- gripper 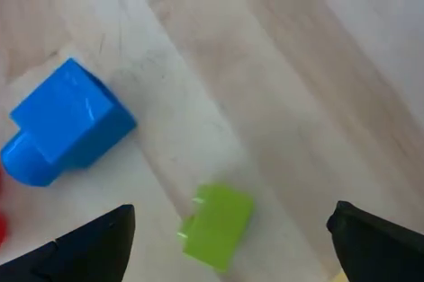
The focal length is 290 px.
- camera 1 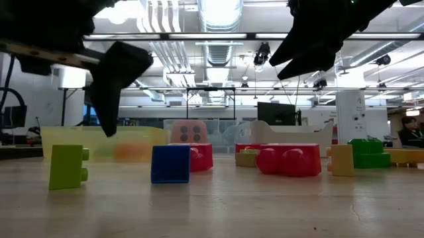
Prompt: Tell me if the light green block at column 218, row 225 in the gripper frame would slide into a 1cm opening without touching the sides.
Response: no

